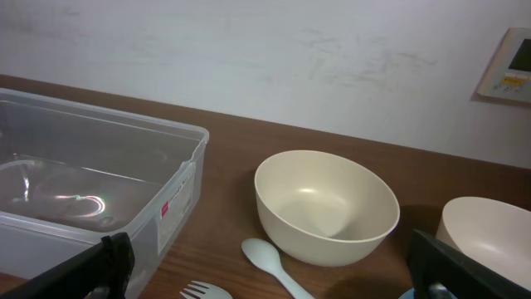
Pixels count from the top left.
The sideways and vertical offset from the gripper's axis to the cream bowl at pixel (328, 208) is 0.091 meters to the right and 0.164 meters down.
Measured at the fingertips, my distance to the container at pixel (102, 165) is 0.366 meters.
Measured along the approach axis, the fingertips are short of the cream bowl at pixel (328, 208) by 0.240 meters.
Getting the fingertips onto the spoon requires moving 0.003 meters to the left, 0.154 meters down and 0.149 meters forward.
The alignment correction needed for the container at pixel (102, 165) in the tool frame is 0.230 meters to the left and 0.109 meters down.
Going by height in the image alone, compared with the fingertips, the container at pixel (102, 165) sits higher.
